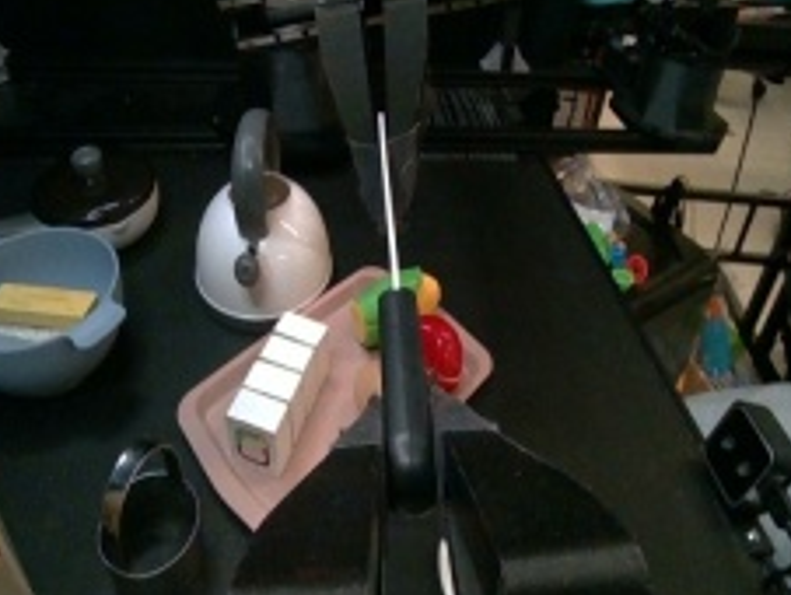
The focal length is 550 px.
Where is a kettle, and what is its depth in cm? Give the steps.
Pixel: (264, 246)
Endpoints: (196, 248), (306, 193)
Size in pixels = √((306 - 196)² + (248 - 193)²) = 123 px
Real size ≈ 10.1 cm
Distance from the camera = focal length × real size / size in pixels = 550 × 10.1 / 123 = 45.2 cm
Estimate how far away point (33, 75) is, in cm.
70.7
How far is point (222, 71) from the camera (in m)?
0.731
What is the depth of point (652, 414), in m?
0.442
